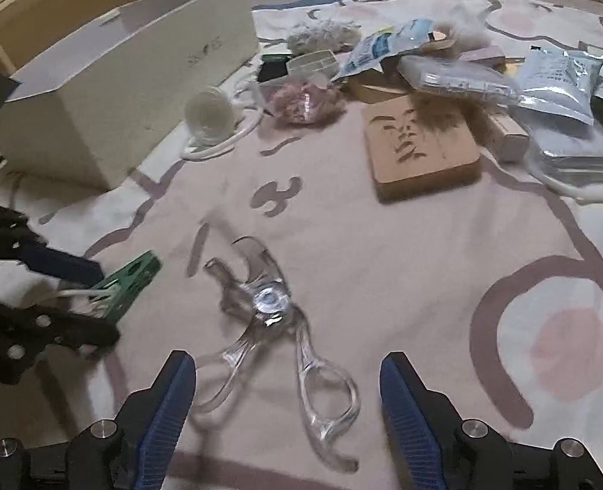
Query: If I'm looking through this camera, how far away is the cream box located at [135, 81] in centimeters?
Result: Somewhere near 27.8 cm.
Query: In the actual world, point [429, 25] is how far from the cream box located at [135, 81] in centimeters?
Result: They're about 25.3 cm apart.
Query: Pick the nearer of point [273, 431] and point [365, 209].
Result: It looks like point [273, 431] is nearer.
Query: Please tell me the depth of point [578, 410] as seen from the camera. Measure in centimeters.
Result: Around 9.6 cm.
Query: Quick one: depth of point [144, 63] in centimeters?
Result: It's 27.9 cm away.
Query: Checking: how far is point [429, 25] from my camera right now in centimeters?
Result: It's about 22.9 cm away.
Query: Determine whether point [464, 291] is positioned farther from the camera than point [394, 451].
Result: yep
